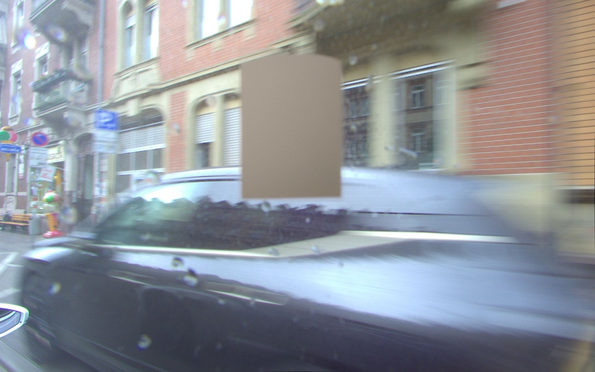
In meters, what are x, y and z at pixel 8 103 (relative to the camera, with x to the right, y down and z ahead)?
(-15.07, -4.41, 15.84)

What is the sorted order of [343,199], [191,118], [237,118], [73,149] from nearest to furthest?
[343,199] < [237,118] < [191,118] < [73,149]

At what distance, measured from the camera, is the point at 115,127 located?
6.79 metres

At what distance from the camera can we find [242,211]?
1794mm

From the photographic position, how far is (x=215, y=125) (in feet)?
24.3

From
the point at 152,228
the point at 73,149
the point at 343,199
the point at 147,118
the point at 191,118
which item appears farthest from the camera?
the point at 73,149

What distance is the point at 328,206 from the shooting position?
5.06ft

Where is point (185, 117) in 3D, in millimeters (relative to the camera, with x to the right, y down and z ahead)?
(-2983, -1898, 8079)

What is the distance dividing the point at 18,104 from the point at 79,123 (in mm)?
7538

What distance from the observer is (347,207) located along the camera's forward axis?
1.53m

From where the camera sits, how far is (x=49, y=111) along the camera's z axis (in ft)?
36.9

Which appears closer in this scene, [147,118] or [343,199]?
[343,199]

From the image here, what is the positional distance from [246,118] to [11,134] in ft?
42.8

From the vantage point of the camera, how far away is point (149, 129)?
371 inches

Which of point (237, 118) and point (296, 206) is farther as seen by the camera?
point (237, 118)

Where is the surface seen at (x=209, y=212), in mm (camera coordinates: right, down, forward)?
(-569, 130, 1968)

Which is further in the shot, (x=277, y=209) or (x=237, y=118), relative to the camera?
(x=237, y=118)

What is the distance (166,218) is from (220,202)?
1.94m

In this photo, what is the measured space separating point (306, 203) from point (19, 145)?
57.4ft

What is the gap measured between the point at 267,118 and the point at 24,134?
47.5ft

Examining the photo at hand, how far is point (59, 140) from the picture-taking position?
39.6 feet

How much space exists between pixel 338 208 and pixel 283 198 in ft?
1.06

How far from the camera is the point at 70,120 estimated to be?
11669 mm
